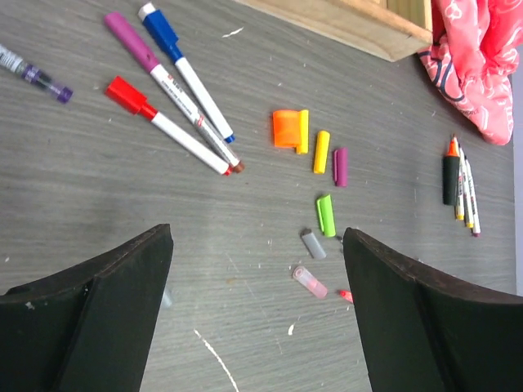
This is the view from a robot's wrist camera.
Query: Which is more close to camera, the red cap at x=120, y=91 or the orange cap at x=286, y=120?
Result: Comparing the red cap at x=120, y=91 and the orange cap at x=286, y=120, the smaller distance from the camera belongs to the red cap.
Query: What is the distance between the red cap at x=120, y=91 and the orange cap at x=286, y=120, measured point to point in cm? No need to be exact.
Result: A string stretched from the red cap at x=120, y=91 to the orange cap at x=286, y=120 would measure 14 centimetres.
Query: Is the orange cap at x=286, y=120 more than 4 centimetres wide, edge to edge?
Result: No
Query: Is the red cap at x=120, y=91 small enough across to fit a 3 centimetres opening?
Result: Yes
